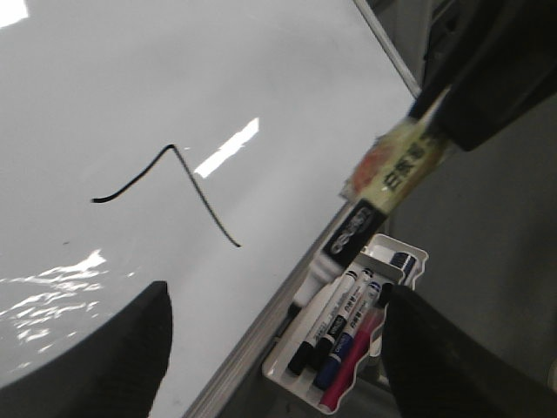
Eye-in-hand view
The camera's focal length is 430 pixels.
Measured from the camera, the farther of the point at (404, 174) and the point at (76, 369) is the point at (404, 174).
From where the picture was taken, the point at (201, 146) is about 321 mm away.
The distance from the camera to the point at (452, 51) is 186 mm.
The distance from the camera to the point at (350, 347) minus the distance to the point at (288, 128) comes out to 94 mm.
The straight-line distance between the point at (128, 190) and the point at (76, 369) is 222 mm.
